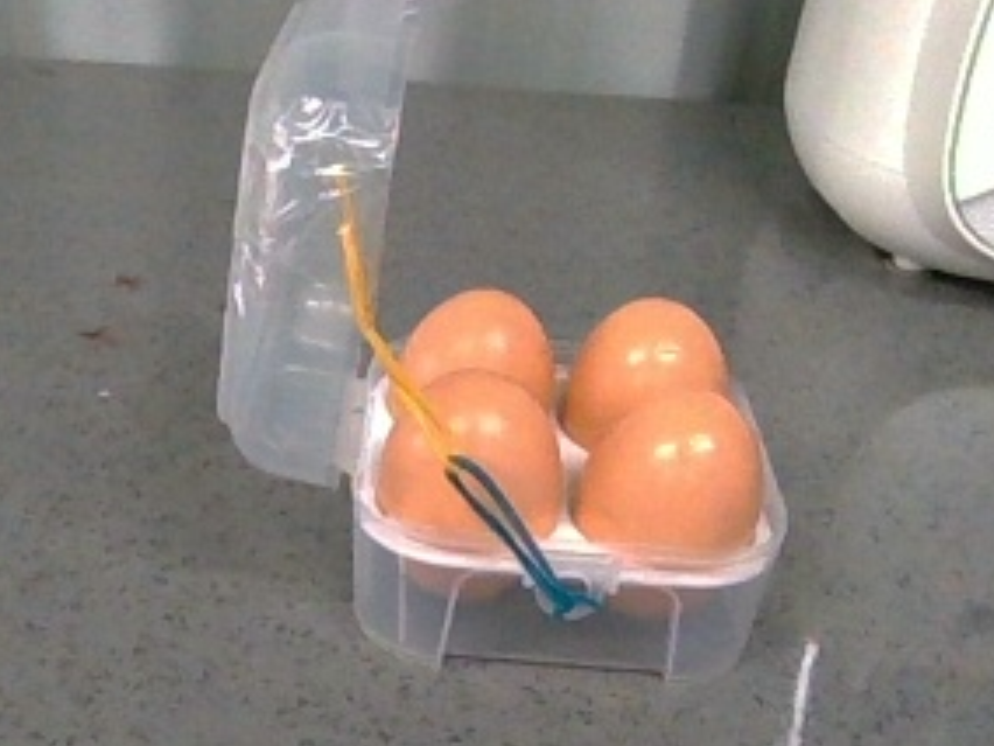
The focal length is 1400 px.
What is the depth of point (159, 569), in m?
0.35
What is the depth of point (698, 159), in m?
0.67
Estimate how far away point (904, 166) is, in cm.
50.5
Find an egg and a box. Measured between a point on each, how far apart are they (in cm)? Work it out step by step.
Egg: at (652, 344), depth ~ 34.5 cm
Box: at (302, 404), depth ~ 30.3 cm
Gap in the image plane ~ 8.7 cm
Depth gap = 34.5 - 30.3 = 4.2 cm
Straight-line distance = sqrt(gap in the image plane**2 + depth gap**2) = sqrt(8.7**2 + 4.2**2) = 9.7 cm
